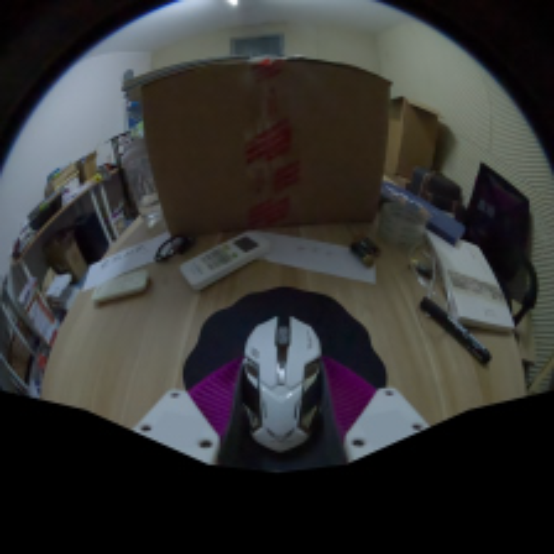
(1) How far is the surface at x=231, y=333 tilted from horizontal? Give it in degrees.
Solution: 1
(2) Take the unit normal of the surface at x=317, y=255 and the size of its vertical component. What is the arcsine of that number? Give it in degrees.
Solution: 89
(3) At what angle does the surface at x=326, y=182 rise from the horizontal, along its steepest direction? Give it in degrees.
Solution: 87
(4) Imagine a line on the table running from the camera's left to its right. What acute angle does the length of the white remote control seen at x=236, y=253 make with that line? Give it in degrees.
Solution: 41
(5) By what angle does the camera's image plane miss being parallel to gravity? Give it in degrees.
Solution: 42
